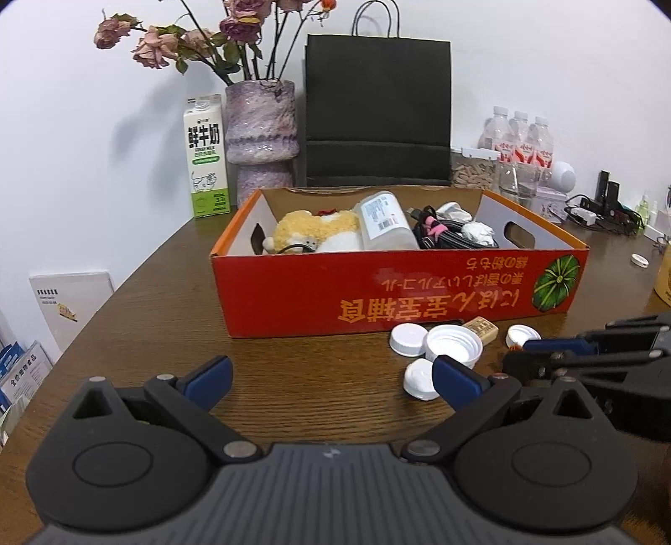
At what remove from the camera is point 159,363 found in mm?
211

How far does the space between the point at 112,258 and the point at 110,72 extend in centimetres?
49.4

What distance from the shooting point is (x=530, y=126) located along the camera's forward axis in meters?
0.57

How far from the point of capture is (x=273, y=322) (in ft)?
0.75

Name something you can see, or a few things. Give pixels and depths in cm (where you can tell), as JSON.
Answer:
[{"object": "milk carton", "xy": [206, 161], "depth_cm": 51.4}, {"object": "clear bottle", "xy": [384, 228]}, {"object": "black paper bag", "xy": [377, 109], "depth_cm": 47.5}, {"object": "small tan block", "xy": [482, 329], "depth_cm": 22.3}, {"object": "plush toy", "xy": [312, 231], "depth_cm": 31.3}, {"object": "cap", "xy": [419, 379], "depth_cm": 18.1}]

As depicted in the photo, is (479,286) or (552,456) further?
(479,286)

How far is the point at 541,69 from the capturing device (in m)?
0.50

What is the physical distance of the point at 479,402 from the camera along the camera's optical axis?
77 mm

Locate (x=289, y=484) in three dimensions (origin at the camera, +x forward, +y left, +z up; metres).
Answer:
(0.049, 0.008, -0.037)

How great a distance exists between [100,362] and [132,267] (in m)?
0.62

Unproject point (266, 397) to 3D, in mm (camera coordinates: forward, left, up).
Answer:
(188, 42, -75)

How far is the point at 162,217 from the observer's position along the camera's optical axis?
0.66 m

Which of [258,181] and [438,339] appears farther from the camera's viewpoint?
[258,181]

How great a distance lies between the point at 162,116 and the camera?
54.9 centimetres

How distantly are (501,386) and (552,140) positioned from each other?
2.474 feet

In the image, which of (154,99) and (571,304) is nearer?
(571,304)

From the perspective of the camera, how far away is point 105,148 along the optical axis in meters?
0.56

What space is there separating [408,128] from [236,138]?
297 millimetres
